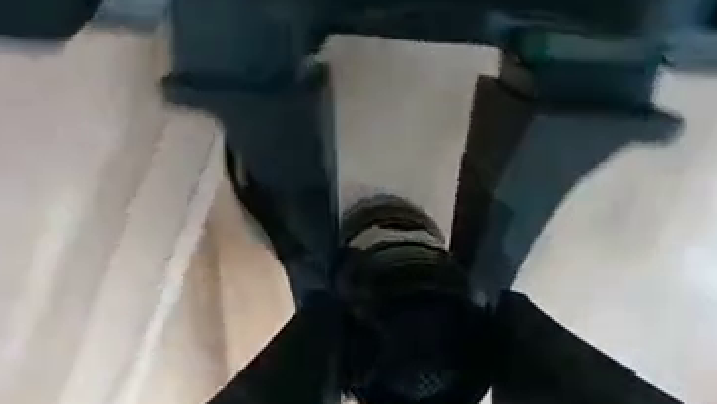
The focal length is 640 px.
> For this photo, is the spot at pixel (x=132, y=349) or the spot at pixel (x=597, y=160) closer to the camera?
the spot at pixel (x=597, y=160)
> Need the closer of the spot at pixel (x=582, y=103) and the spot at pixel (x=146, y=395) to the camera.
the spot at pixel (x=582, y=103)
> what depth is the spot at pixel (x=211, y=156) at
approximately 21.3cm
